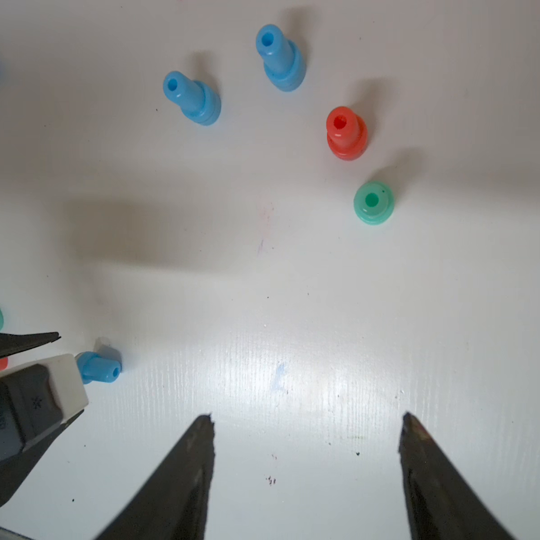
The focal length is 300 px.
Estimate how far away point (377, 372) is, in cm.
22.2
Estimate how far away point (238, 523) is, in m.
0.263
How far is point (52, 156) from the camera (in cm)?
27.0
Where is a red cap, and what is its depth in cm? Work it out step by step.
Location: (345, 126)
Edges: (345, 107), (349, 160)
Apparent span = √((349 - 345)² + (160 - 107)²) = 53 px
True span ≈ 3.3 cm
Depth = focal length · true span / apparent span = 300 · 3.3 / 53 = 18.7 cm
